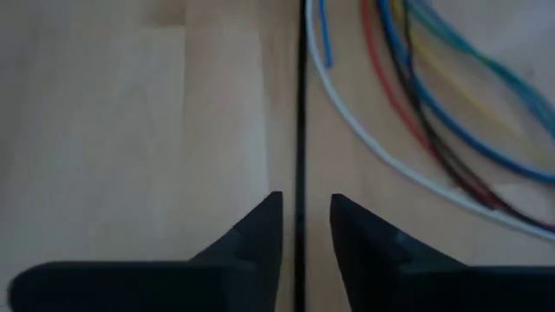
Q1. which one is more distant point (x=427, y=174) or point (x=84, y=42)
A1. Point (x=84, y=42).

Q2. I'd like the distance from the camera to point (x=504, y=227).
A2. 127 mm or so.

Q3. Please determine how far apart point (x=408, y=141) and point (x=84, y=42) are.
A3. 187 mm or so.

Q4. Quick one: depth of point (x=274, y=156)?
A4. About 139 mm.

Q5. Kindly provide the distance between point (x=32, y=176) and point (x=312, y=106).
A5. About 144 mm apart.

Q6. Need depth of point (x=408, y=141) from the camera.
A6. Depth: 140 mm.

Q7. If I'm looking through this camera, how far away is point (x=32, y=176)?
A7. Roughly 138 mm.

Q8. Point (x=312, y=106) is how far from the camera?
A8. It's about 146 mm away.

